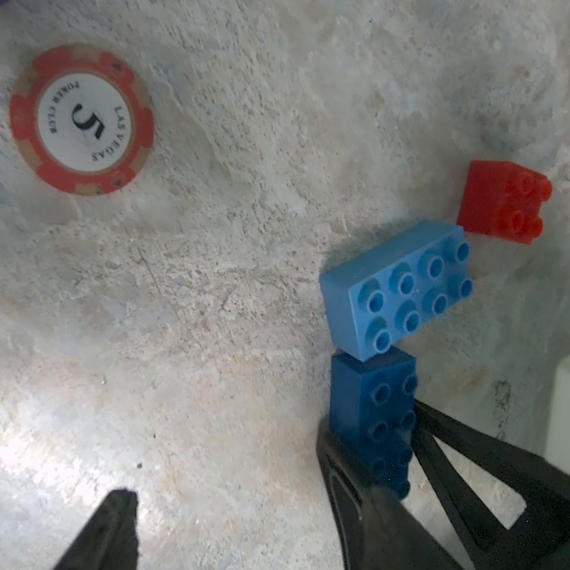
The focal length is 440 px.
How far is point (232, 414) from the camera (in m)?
0.175
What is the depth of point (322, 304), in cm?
18.7
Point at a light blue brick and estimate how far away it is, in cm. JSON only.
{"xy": [390, 290], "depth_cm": 17.6}
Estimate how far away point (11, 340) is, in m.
0.134
